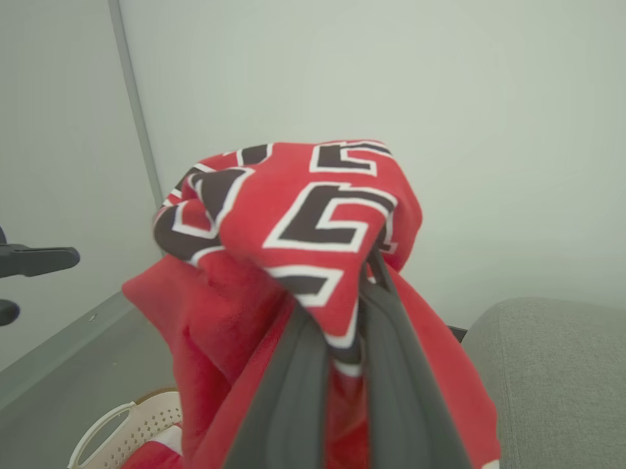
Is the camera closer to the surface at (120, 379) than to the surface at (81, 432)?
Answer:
no
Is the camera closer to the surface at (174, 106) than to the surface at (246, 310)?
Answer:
no
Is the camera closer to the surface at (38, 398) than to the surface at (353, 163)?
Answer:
no
